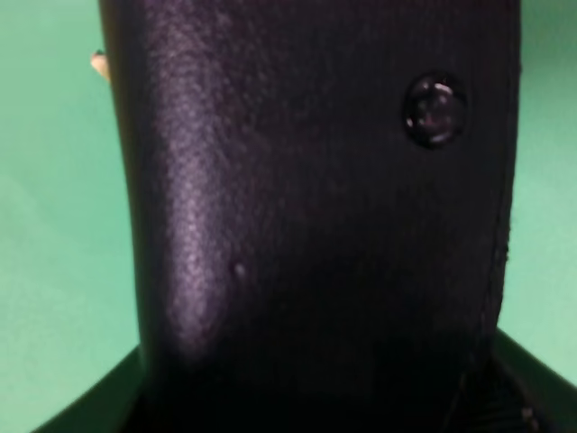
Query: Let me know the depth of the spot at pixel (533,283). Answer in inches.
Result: 8.7 in
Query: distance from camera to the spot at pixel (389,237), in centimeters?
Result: 6.8 cm
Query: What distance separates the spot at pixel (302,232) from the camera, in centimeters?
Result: 6.6 cm
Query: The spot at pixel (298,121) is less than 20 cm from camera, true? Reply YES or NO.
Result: YES
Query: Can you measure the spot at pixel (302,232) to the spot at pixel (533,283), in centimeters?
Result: 18.4 cm
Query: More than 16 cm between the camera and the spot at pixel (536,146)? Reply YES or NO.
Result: YES
